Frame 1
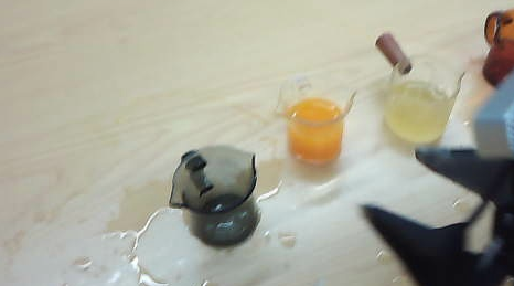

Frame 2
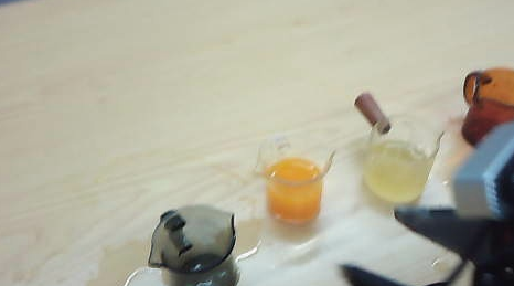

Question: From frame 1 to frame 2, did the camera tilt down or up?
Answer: up

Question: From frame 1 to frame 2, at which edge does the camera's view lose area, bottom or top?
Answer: bottom

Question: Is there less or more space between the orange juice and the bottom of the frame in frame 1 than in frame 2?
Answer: more

